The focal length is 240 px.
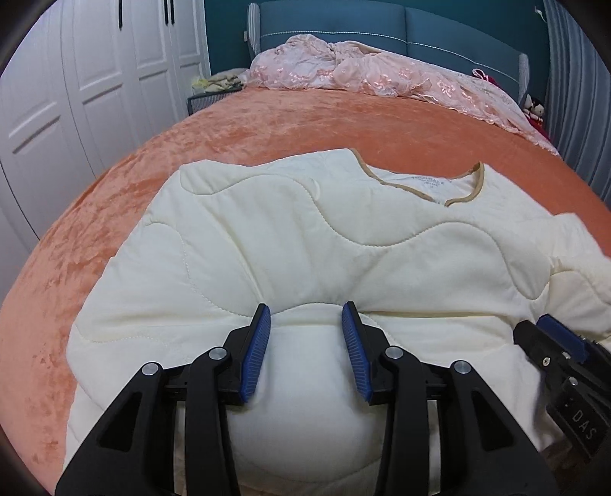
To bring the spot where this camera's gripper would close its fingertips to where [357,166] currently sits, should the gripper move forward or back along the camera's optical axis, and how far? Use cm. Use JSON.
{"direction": "forward", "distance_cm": 9.7}

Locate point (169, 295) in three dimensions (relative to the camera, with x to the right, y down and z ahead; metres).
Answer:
(-0.076, 0.026, 0.114)

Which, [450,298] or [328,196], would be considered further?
[328,196]

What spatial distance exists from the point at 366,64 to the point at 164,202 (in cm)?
107.5

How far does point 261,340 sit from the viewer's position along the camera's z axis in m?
0.091

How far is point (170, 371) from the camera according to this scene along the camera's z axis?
6.5 centimetres

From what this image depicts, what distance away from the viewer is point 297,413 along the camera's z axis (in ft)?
0.230

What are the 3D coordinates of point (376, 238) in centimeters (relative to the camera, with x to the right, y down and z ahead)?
(4.0, -0.6, 12.8)

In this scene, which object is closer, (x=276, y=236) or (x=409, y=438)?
(x=409, y=438)

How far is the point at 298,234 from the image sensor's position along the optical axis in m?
0.136

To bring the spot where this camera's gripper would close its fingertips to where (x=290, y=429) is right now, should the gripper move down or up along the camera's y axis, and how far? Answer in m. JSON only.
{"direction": "down", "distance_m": 0.029}

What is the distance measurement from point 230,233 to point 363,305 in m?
0.089

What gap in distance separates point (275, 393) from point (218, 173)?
15.7 centimetres

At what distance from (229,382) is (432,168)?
0.343m

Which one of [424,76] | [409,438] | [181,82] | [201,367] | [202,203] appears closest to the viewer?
[409,438]

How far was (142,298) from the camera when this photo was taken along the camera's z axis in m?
0.111

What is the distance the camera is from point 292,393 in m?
0.078

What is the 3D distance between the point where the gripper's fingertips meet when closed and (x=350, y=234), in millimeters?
50

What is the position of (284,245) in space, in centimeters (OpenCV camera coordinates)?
(-1.2, -0.2, 13.4)

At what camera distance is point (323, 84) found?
827 millimetres

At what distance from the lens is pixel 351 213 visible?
0.137 m

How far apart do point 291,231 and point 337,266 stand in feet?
0.113

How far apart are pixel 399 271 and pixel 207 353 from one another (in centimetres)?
10.0

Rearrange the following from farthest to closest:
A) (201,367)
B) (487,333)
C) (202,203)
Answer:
(202,203), (487,333), (201,367)

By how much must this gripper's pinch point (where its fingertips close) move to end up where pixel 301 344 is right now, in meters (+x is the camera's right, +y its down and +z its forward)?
(-0.002, 0.009, -0.030)

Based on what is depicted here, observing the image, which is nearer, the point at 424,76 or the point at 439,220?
the point at 439,220

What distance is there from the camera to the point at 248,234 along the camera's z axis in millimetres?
139
